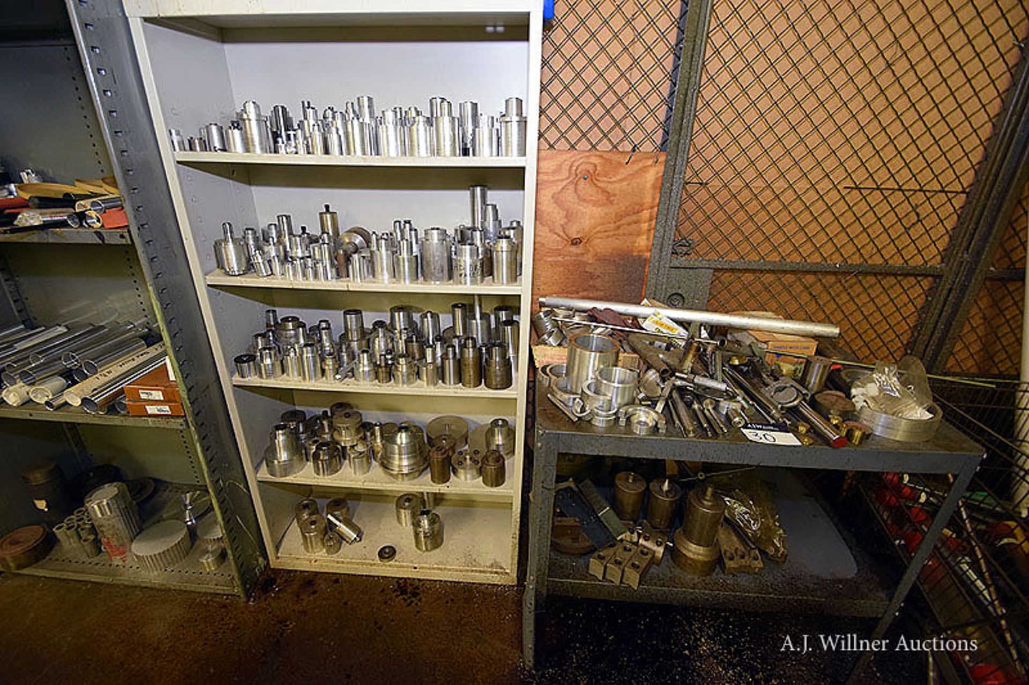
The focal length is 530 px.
Query: Does the metal cylinder at (699, 532) fall at a range of less than 0.6 meters from the camera? Return a boolean.
Result: False
Query: please estimate depth for the surface at (150, 2)
Reply in plain English.
Result: The camera depth at the surface at (150, 2) is 1.07 meters.
Query: Which is nearest the camera out of the metal pipe at (698, 316) and the plastic bag at (895, 390)? Reply in plain English.
Result: Between the metal pipe at (698, 316) and the plastic bag at (895, 390), the one more in the foreground is the plastic bag.
Query: Of the two, the surface at (180, 212) and the surface at (963, 172), which one is farther back? Reply in plain English.
Result: Of the two, the surface at (180, 212) and the surface at (963, 172), the farther is the surface at (963, 172).
